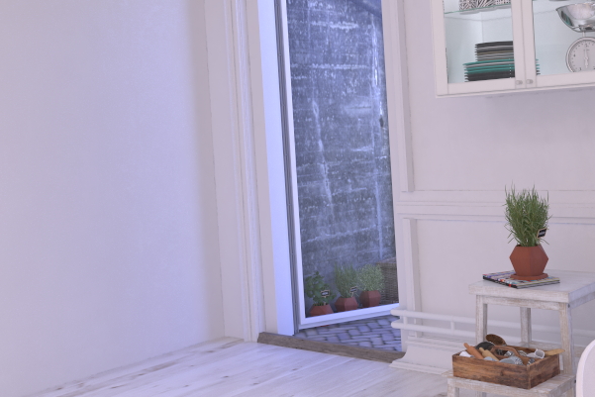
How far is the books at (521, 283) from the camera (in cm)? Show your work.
Endpoints: (482, 276), (557, 283)
Actual size ≈ 28.0 cm
Size in pixels = sqrt((557 - 482)^2 + (283 - 276)^2) = 75 px
Focal length ≈ 880 px
Depth = focal length * actual size / size in pixels = 880 * 28.0 / 75 = 328.5 cm
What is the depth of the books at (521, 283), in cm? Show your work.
Endpoints: (483, 279), (559, 280)
Actual size ≈ 28.2 cm
Size in pixels = sqrt((559 - 483)^2 + (280 - 279)^2) = 76 px
Depth = focal length * actual size / size in pixels = 880 * 28.2 / 76 = 326.5 cm
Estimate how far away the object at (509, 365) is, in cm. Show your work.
Endpoints: (454, 354), (560, 373)
Actual size ≈ 37.0 cm
Size in pixels = sqrt((560 - 454)^2 + (373 - 354)^2) = 108 px
Depth = focal length * actual size / size in pixels = 880 * 37.0 / 108 = 301.5 cm
